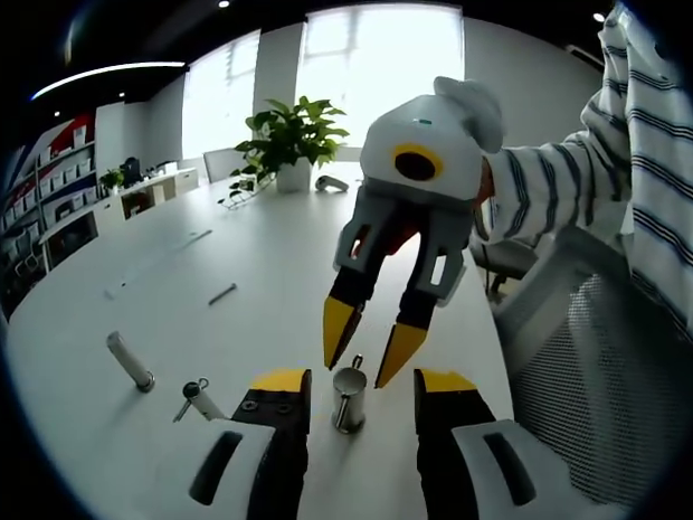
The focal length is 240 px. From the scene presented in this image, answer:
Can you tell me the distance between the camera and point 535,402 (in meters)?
0.144

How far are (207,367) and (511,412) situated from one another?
0.294 metres

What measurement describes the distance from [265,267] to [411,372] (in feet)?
0.864

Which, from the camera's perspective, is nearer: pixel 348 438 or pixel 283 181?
pixel 348 438

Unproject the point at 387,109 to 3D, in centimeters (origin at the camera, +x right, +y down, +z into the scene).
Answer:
(39.5, -154.4, 203.2)

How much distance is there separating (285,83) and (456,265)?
9.706 feet

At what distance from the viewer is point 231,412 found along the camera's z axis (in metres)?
0.151

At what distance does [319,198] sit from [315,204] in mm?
60

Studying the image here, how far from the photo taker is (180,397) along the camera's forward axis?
0.150 meters

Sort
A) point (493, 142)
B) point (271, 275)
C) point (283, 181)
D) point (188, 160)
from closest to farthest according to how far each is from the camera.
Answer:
1. point (493, 142)
2. point (271, 275)
3. point (283, 181)
4. point (188, 160)

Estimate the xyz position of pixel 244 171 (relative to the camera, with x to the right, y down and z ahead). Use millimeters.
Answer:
(-340, -292, 691)

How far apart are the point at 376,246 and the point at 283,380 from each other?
0.103m

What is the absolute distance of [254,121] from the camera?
2.233 feet

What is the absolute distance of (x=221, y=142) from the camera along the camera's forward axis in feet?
9.350

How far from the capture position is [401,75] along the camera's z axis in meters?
1.807

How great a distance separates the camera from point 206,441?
4.4 cm

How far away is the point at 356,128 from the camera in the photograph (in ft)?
7.285

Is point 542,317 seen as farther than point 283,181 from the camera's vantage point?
No

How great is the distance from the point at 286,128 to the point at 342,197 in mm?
330

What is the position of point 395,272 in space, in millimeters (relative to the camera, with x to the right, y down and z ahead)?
(74, 19, 355)

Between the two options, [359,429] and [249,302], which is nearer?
[359,429]

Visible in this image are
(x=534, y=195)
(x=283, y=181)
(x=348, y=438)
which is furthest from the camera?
(x=283, y=181)

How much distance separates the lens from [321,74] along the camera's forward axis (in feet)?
6.654
